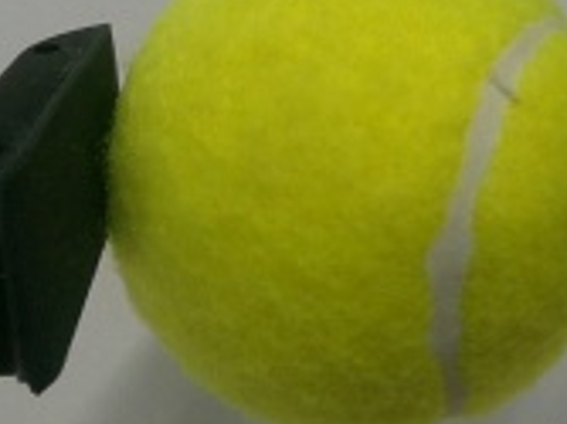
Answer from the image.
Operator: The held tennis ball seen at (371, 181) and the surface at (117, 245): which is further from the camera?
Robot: the surface at (117, 245)
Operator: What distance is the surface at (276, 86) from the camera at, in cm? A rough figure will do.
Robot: approximately 8 cm
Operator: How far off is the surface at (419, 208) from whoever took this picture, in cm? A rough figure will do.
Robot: approximately 8 cm
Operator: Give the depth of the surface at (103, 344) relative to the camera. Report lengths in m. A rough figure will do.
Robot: approximately 0.15 m
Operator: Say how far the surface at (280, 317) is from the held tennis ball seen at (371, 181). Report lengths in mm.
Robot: approximately 20 mm
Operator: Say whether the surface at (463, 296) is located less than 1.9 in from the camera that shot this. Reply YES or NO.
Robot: NO
